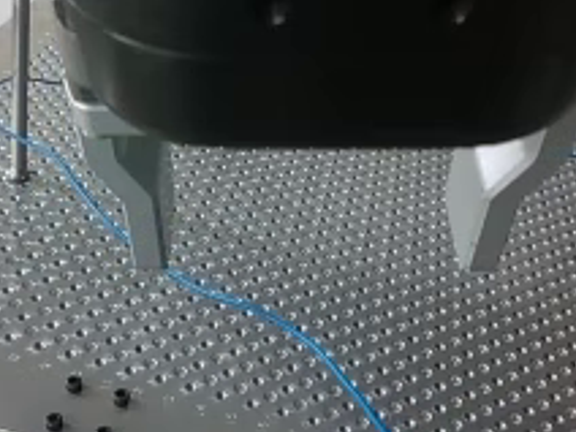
Input: What's the 3D distance the point at (194, 340) to the point at (39, 199)? Round it.
Output: 0.19 metres
Input: How far do you reckon the point at (411, 414) is from the point at (229, 213)? Round it.
Output: 0.23 metres
Input: Give me the depth of the point at (229, 213). Round it.
Output: 0.68 metres
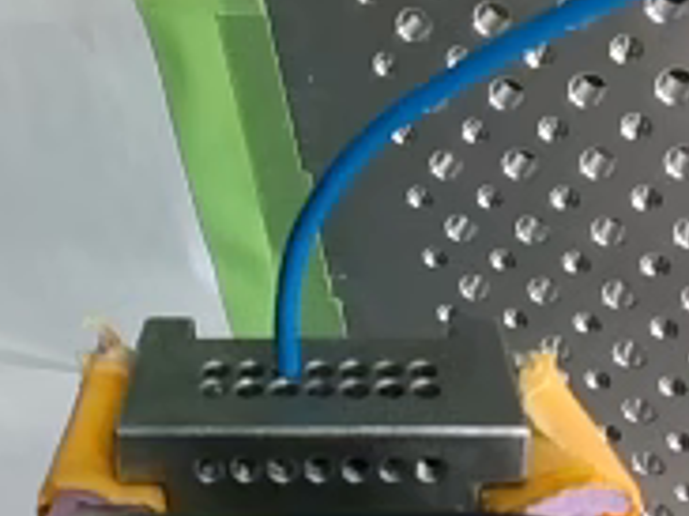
Input: What's the 3D distance the point at (581, 250) to the point at (43, 363)? Round it.
Output: 0.24 metres
Input: How far do you reckon the point at (464, 13) is from the point at (660, 325)? Round it.
Output: 0.10 metres
Input: Give me the depth of the point at (231, 212). Round it.
Output: 0.34 metres
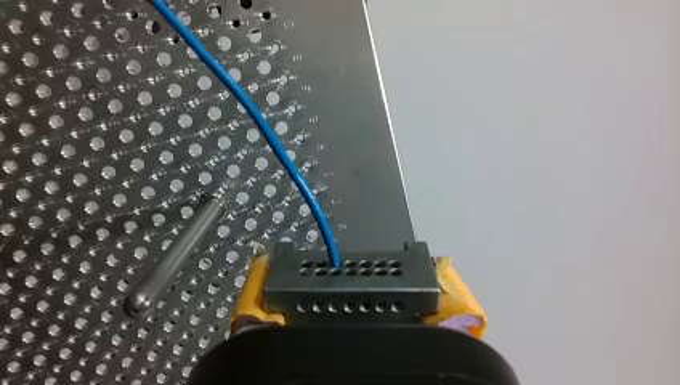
Input: What's the 3D distance the point at (642, 303) to the point at (574, 251)? Round it.
Output: 0.08 metres
Input: How far do you reckon the point at (271, 267) is from the point at (214, 101)? Round it.
Output: 0.23 metres
Input: Give me the depth of the point at (214, 101). Round it.
Output: 0.32 metres
